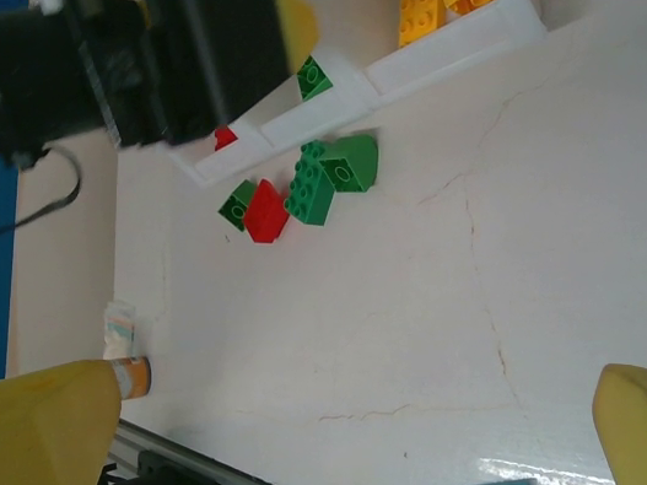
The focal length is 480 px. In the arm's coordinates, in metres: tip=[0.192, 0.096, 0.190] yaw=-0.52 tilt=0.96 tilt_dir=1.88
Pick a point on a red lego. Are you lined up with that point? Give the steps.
Red lego: pixel (264, 213)
Where the gripper would land, going straight down: (645, 321)
Error right in the picture ≈ -0.281 m
Error up in the picture ≈ 0.070 m
Picture right, in the arm's axes = (cos(yaw), sin(yaw)) = (cos(-0.52), sin(-0.52)) = (0.868, -0.497)
Picture up, in the arm's axes = (-sin(yaw), cos(yaw)) = (0.497, 0.868)
Move = error right × picture right + error up × picture up = -0.281 × (0.868, -0.497) + 0.070 × (0.497, 0.868) = (-0.209, 0.200) m
New position = tip + move = (0.192, 0.096) + (-0.209, 0.200) = (-0.017, 0.296) m
Distance to move = √((-0.209)² + 0.200²) = 0.289 m
Lined up (within 0.02 m)? 0.289 ≥ 0.02, so no
